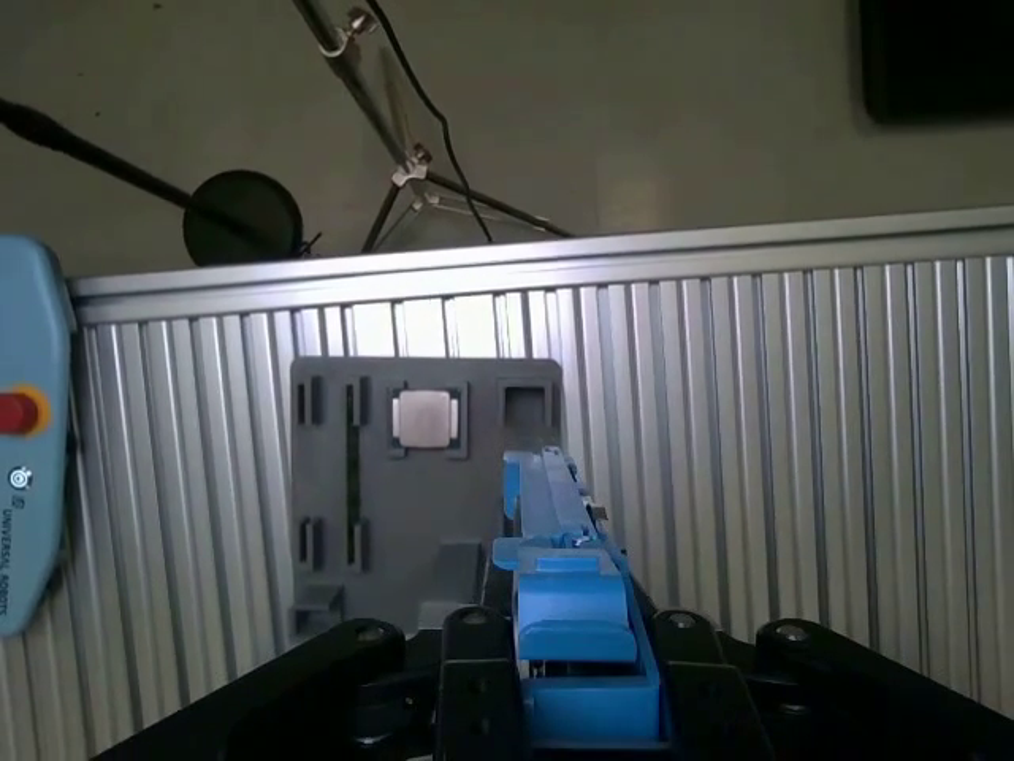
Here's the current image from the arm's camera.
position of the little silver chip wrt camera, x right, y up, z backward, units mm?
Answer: -60, -22, -468
